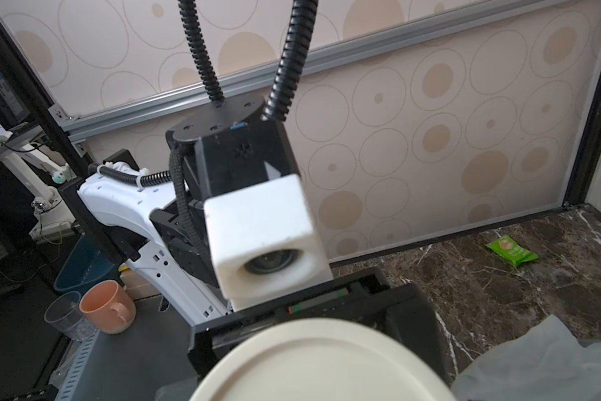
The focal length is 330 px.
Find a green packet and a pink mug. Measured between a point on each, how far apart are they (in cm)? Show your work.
Green packet: at (505, 247), depth ≈ 70.3 cm
Pink mug: at (108, 307), depth ≈ 73.8 cm
Difference in the image plane ≈ 86.7 cm
Depth difference = 73.8 − 70.3 = 3.5 cm
Distance = √(difference in the image plane² + depth difference²) = √(86.7² + 3.5²) = 86.8 cm
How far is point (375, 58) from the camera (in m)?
0.59
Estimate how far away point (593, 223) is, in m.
0.71
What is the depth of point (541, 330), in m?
0.28
